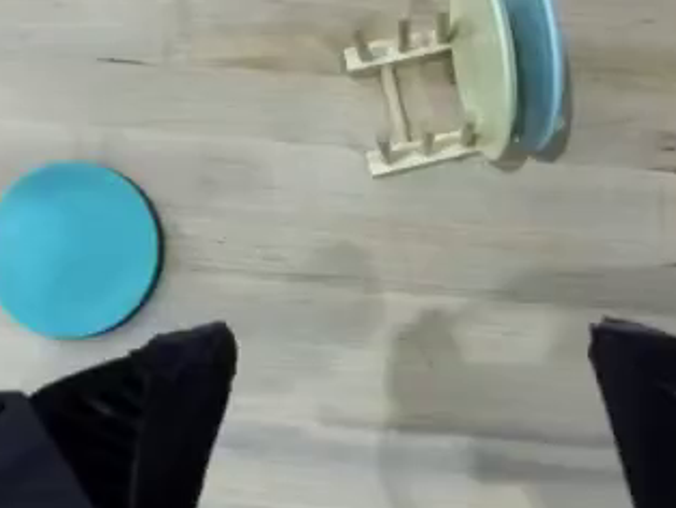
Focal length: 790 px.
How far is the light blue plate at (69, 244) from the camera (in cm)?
51.3
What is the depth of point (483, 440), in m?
0.500
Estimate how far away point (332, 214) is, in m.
0.511
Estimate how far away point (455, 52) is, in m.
0.492
